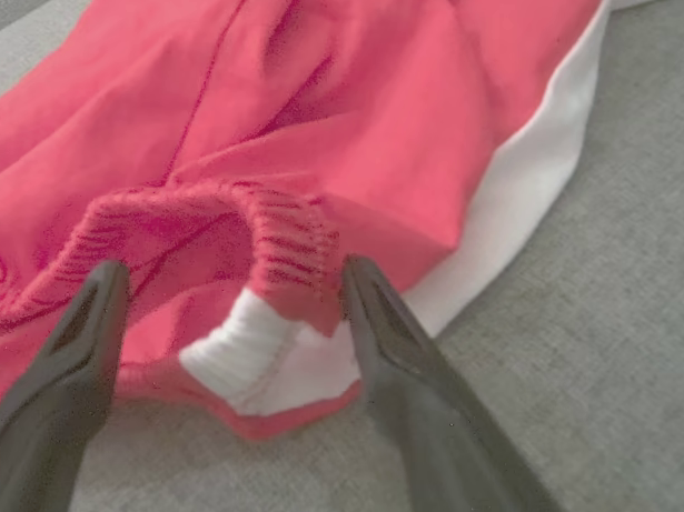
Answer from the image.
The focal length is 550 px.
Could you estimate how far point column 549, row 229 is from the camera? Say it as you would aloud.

One hundred fifty-two millimetres

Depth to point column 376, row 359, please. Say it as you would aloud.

Eighty-five millimetres

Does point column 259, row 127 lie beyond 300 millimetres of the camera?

Nope

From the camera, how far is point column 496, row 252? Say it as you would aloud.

One hundred forty-three millimetres

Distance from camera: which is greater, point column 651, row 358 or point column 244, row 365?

Point column 651, row 358

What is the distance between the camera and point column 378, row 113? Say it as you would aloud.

One hundred fifty-nine millimetres

